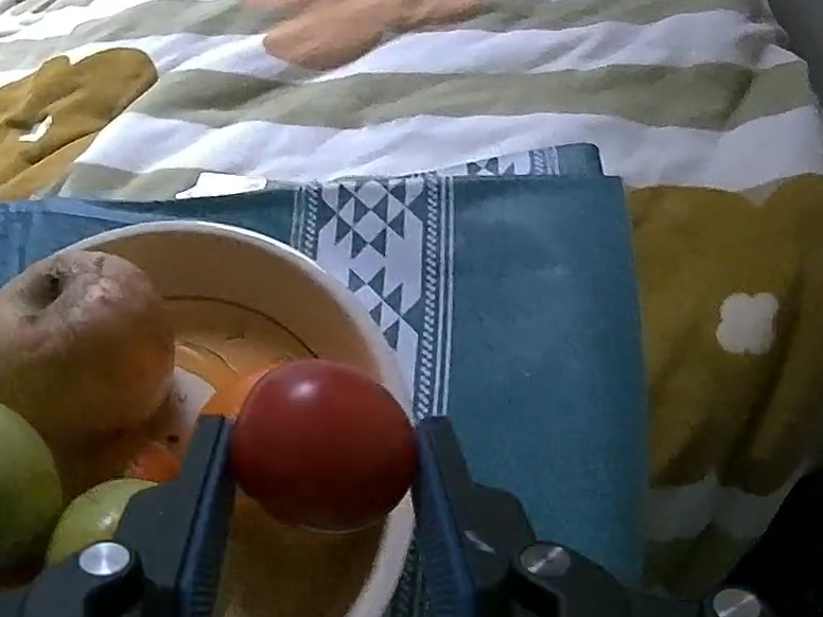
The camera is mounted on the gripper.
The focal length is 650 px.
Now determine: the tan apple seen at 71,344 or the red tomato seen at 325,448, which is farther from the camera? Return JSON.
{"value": "tan apple"}
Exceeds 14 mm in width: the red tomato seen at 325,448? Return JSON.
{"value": true}
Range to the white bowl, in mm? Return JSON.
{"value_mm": 255}
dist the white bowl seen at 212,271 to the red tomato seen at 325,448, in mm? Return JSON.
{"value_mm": 157}
